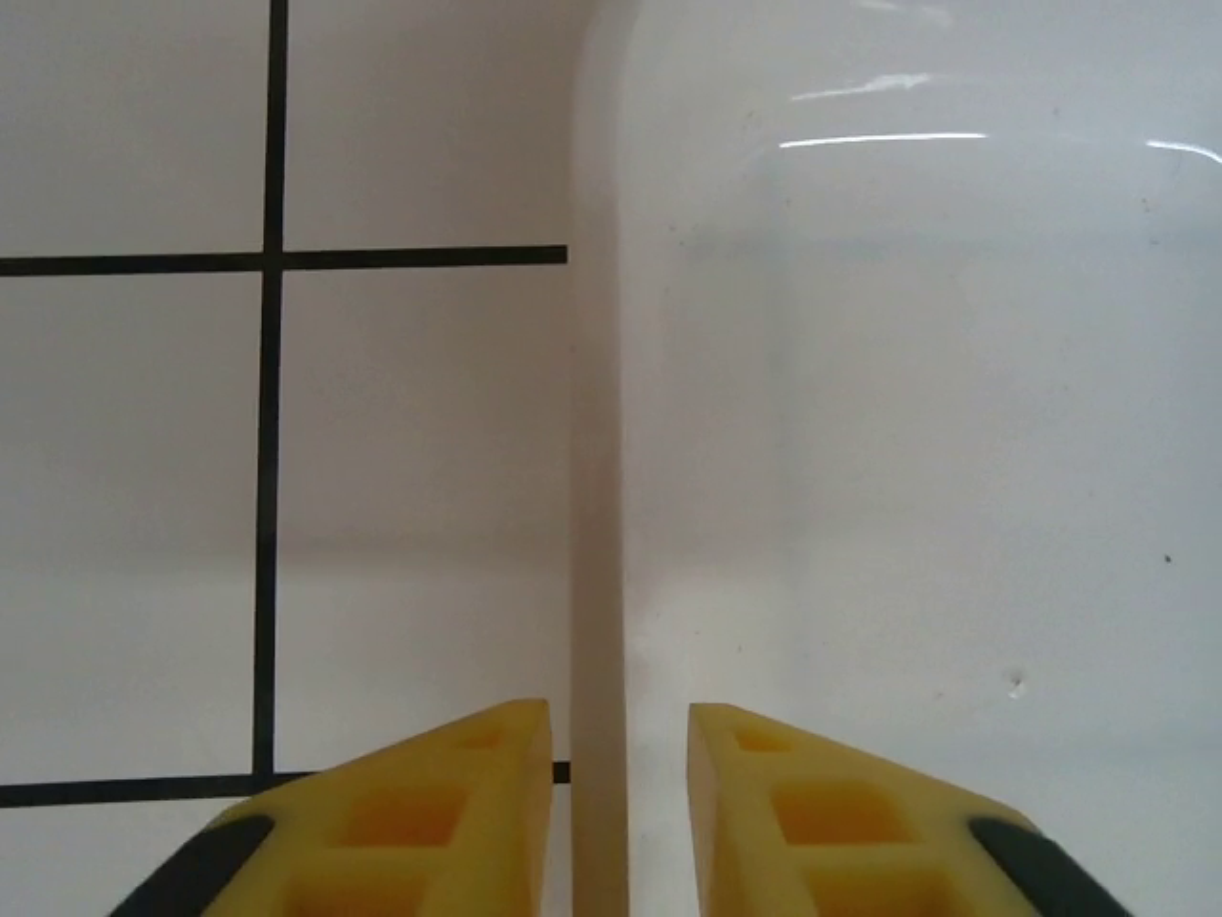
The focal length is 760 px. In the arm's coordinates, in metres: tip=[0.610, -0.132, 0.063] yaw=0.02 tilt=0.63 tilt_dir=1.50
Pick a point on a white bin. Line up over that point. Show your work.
White bin: pixel (898, 478)
Spot straight below the gripper: (601, 691)
Error right in the picture ≈ 0.057 m
Error up in the picture ≈ 0.039 m
Picture right, in the arm's axes = (cos(yaw), sin(yaw)) = (cos(0.02), sin(0.02)) = (1.000, 0.020)
Picture up, in the arm's axes = (-sin(yaw), cos(yaw)) = (-0.020, 1.000)
Move = error right × picture right + error up × picture up = 0.057 × (1.000, 0.020) + 0.039 × (-0.020, 1.000) = (0.056, 0.040) m
New position = tip + move = (0.610, -0.132) + (0.056, 0.040) = (0.666, -0.092) m
Length of the move = √(0.056² + 0.040²) = 0.069 m
Lined up before the move (within 0.02 m)? 0.069 ≥ 0.02, so no
